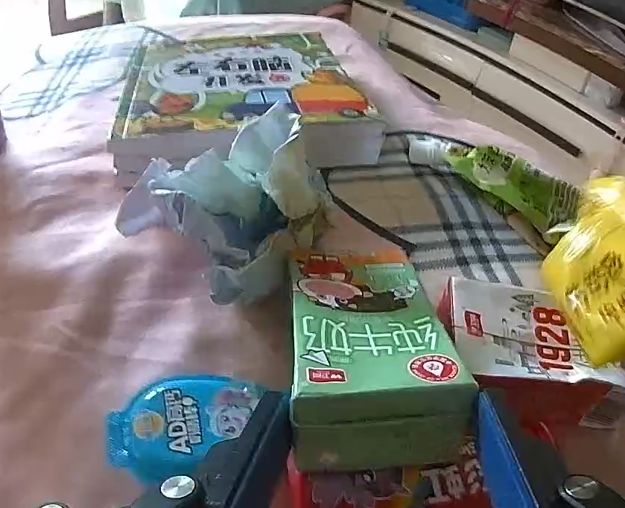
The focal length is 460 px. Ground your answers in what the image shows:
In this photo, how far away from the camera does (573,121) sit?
933 millimetres

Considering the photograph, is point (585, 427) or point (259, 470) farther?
point (585, 427)

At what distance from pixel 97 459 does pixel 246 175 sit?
0.118 m

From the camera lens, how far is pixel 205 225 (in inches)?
6.43

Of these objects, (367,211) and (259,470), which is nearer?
(259,470)

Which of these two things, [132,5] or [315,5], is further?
[132,5]

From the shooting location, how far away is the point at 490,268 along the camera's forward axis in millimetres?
219

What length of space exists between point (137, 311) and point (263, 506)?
0.121 meters

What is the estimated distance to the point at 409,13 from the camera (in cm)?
125.3

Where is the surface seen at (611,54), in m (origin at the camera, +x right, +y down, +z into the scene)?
(0.684, -0.495, 0.848)

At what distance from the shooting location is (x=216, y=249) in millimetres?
167

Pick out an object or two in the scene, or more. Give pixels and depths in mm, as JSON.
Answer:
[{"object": "red snack packet", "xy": [393, 497], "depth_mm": 117}, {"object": "picture book", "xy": [243, 92], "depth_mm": 277}, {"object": "blue round packet", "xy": [177, 424], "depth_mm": 137}, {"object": "green milk carton", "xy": [371, 354], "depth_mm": 121}, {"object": "red-and-white carton", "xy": [519, 339], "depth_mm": 156}]

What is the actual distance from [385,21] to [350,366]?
1438mm

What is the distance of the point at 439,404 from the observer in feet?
0.361

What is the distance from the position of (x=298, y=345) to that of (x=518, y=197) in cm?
16.3

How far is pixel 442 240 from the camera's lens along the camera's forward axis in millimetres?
230

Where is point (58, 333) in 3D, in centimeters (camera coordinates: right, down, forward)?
(-11.0, 3.1, 17.4)

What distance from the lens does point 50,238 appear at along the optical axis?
0.214 metres
